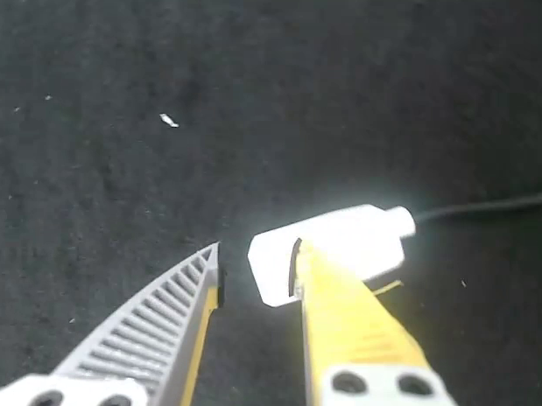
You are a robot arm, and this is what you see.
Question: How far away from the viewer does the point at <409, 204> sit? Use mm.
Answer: ~144 mm

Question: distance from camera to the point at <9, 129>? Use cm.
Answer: ~15.6 cm

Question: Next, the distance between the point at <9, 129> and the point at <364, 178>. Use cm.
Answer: ~13.9 cm

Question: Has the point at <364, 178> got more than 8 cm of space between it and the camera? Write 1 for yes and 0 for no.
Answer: 1

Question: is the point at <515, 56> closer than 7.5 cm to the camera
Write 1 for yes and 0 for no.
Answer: 0

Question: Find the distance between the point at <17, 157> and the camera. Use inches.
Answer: ~6.2 in

